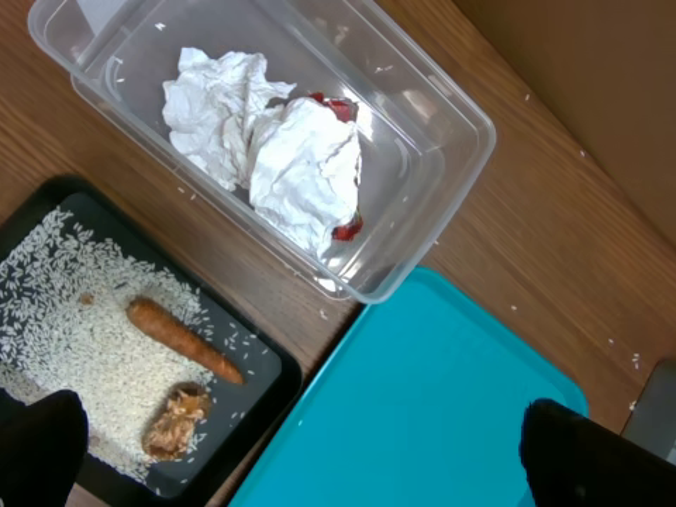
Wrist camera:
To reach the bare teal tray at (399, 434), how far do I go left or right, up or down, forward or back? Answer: Right 9.5 cm, down 29.9 cm, forward 26.9 cm
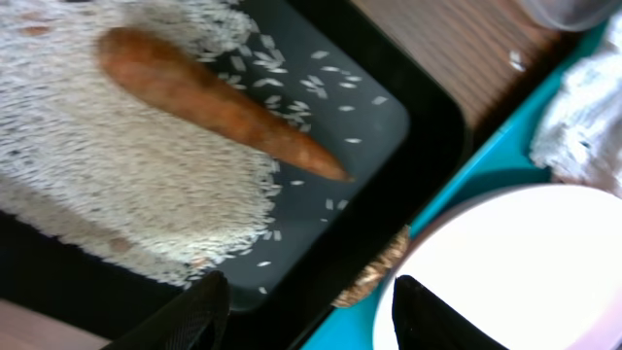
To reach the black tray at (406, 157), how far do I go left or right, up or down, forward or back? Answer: Right 5.4 cm, up 0.3 cm, forward 9.5 cm
